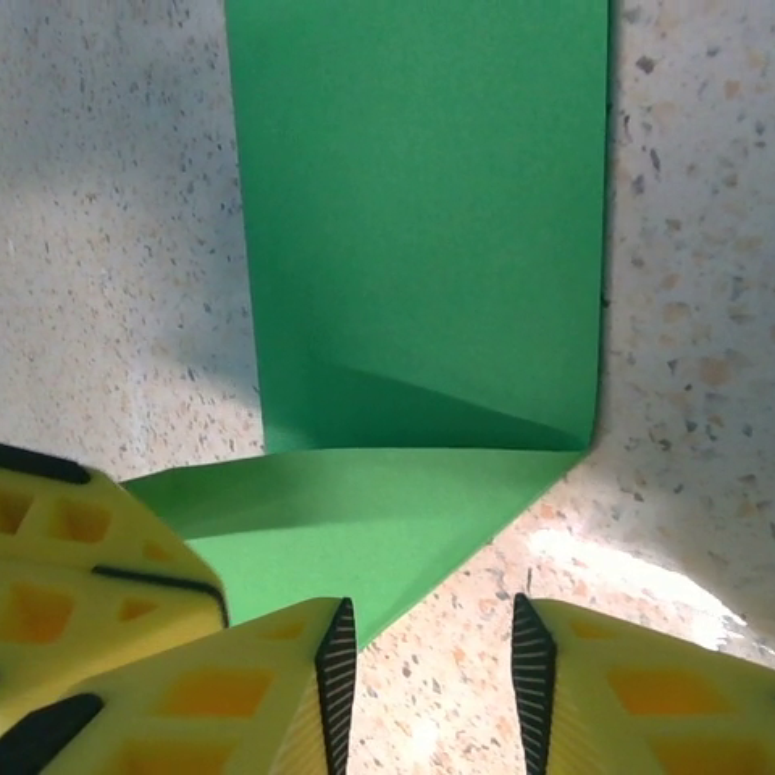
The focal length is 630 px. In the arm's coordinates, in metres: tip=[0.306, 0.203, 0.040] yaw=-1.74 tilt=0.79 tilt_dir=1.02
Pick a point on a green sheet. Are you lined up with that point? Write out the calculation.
Green sheet: at (420, 138)
Spot straight below the gripper: (556, 555)
Offset right in the image ≈ -0.031 m
Offset up in the image ≈ 0.077 m
Image right, in the arm's axes = (cos(yaw), sin(yaw)) = (cos(-1.74), sin(-1.74)) = (-0.168, -0.986)
Image up, in the arm's axes = (-sin(yaw), cos(yaw)) = (0.986, -0.168)
Move = offset right · image right + offset up · image up = -0.031 · (-0.168, -0.986) + 0.077 · (0.986, -0.168) = (0.081, 0.018) m
Target = tip + move = (0.306, 0.203) + (0.081, 0.018) = (0.387, 0.221) m
Length of the move = √(0.081² + 0.018²) = 0.083 m
Lined up (within 0.02 m)? 0.083 ≥ 0.02, so no
